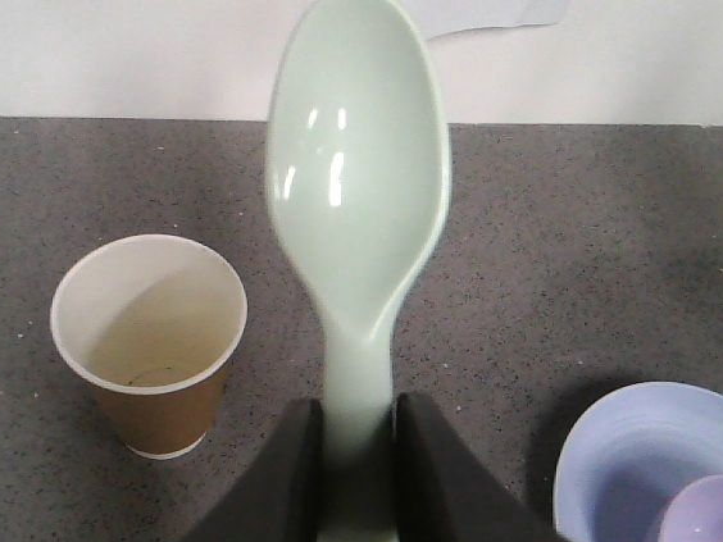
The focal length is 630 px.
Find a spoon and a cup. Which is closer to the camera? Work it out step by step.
Spoon: at (359, 165), depth ≈ 13.2 cm
Cup: at (148, 313), depth ≈ 36.4 cm
Compare the depths: 13.2 < 36.4
Closer to the camera: spoon
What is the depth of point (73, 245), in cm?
46.7
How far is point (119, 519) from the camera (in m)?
0.367
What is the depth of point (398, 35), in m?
0.139
